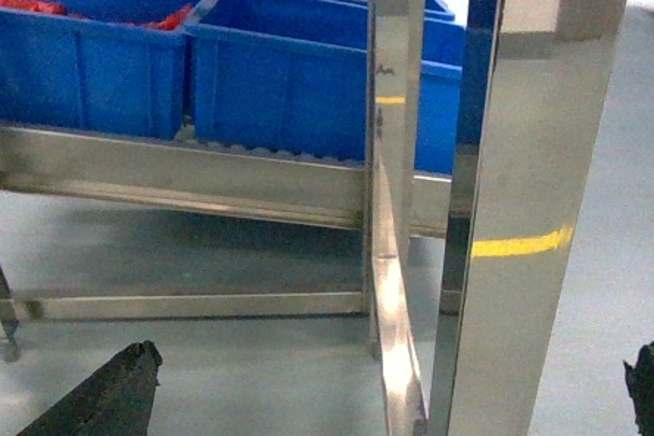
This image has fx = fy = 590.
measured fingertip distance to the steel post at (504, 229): 13 cm
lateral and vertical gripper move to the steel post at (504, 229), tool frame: right: 5 cm and down: 4 cm
